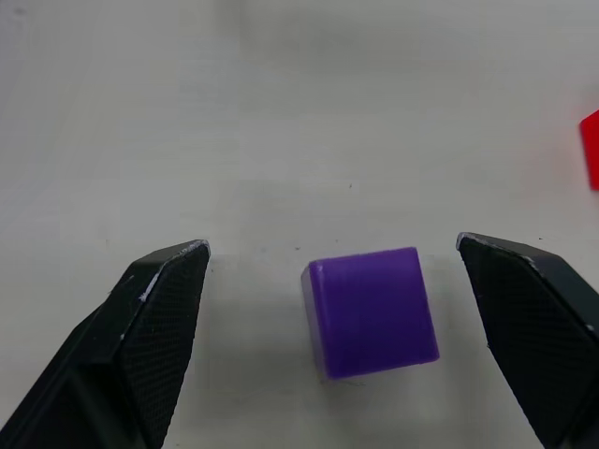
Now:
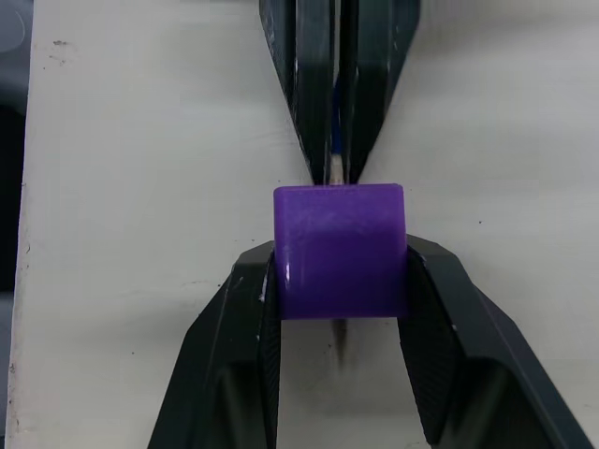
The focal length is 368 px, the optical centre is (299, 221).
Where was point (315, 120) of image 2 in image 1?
moved
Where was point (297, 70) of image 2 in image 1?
moved
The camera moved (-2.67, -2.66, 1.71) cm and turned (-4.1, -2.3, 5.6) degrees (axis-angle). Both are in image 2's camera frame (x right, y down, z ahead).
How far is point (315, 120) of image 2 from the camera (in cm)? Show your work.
Same point in image 1: it moved, so can't triangulate
Depth by eye ≈ 8.7 cm
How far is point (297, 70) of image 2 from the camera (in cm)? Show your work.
Same point in image 1: it moved, so can't triangulate
Depth by eye ≈ 8.3 cm
